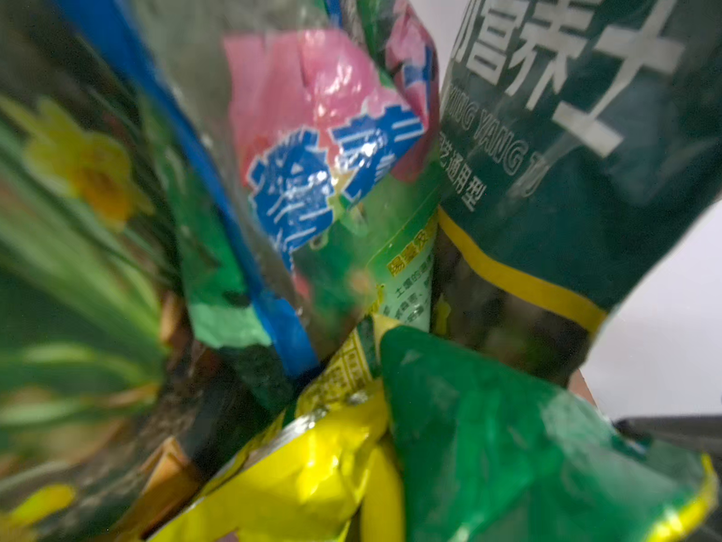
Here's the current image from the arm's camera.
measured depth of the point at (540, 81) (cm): 9.2
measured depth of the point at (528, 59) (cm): 9.7
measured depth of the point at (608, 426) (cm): 7.1
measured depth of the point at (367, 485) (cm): 7.5
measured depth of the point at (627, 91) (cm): 7.2
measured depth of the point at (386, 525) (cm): 6.1
